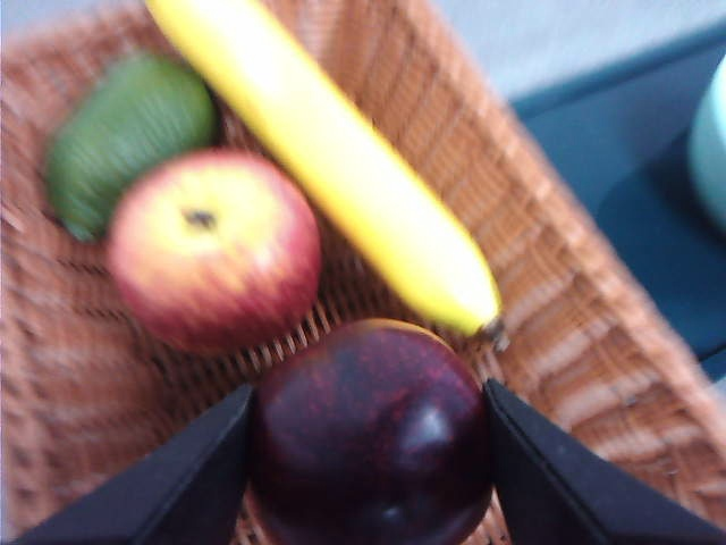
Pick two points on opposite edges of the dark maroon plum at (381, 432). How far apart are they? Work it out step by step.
Real span ≈ 4.8 cm
Edges: (251, 432), (487, 432)
Span in pixels = 487 - 251 = 236 px
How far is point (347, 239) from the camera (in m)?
0.209
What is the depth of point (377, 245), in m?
0.198
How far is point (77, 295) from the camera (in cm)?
19.3
